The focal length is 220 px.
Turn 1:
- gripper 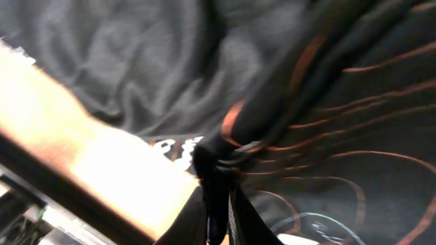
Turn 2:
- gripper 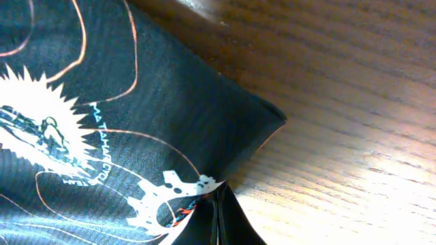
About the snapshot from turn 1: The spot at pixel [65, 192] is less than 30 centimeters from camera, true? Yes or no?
Yes.
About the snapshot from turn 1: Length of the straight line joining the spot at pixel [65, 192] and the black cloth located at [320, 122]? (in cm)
The distance is about 21.7 centimeters.
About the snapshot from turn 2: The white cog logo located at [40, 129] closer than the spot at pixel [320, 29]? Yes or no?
No.
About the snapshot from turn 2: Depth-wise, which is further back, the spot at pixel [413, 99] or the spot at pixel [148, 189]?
The spot at pixel [148, 189] sits farther back.
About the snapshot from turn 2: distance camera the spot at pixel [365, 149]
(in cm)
I'd estimate 7.6 centimeters.
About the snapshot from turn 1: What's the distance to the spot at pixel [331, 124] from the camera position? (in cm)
That's 8.4 centimeters.
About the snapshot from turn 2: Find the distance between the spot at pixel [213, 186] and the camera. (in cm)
About 8.8 centimeters.
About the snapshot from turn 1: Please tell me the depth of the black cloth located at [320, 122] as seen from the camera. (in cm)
The depth is 8.5 centimeters.
